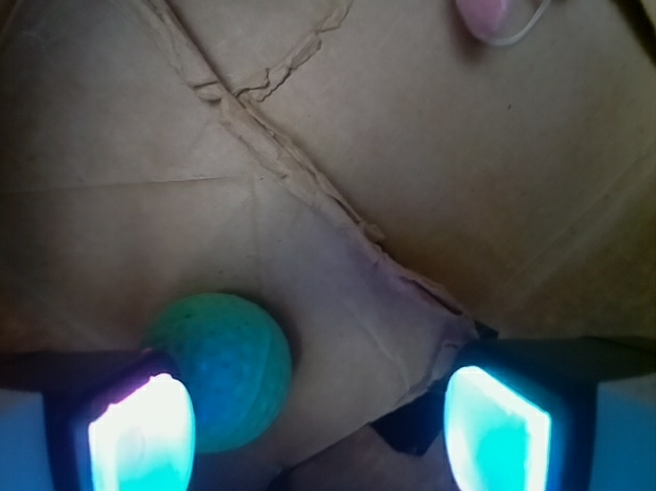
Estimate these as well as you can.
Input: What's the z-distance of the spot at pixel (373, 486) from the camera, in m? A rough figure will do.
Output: 0.12 m from the camera.
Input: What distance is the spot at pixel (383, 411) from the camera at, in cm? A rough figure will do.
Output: Roughly 12 cm.
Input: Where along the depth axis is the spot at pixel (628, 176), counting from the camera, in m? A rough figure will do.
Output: Roughly 0.10 m.
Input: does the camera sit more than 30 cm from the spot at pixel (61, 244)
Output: No.
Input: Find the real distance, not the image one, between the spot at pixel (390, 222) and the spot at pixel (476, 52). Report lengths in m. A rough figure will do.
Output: Roughly 0.05 m.
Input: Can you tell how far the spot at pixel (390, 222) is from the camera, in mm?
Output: Maybe 107 mm.
